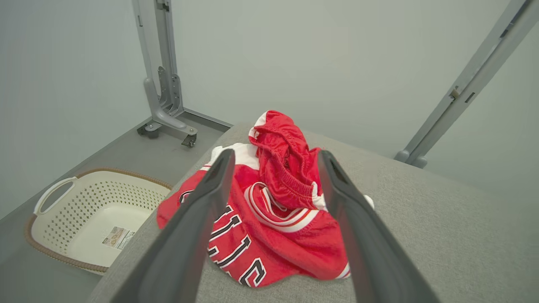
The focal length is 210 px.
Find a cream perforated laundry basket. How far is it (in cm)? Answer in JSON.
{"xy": [88, 214], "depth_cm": 58.8}
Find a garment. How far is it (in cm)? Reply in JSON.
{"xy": [277, 210], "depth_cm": 27.2}
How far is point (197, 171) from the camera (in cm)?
33.5
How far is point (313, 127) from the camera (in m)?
0.826
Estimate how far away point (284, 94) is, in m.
0.789
